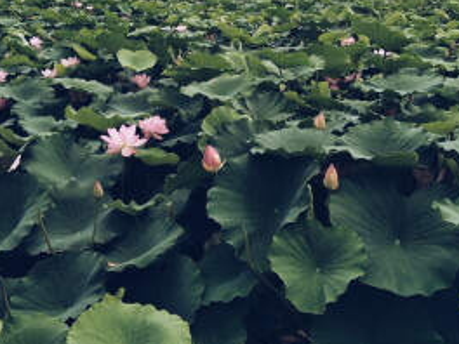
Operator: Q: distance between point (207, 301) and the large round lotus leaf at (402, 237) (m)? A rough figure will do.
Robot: Approximately 0.7 m.
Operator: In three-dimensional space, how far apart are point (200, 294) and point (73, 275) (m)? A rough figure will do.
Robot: The distance is about 0.5 m.
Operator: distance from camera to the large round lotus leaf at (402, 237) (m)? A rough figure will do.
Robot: Looks like 2.6 m.
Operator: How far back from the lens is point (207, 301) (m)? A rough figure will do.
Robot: Around 2.5 m.
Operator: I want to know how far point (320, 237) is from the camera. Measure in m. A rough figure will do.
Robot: 2.5 m.
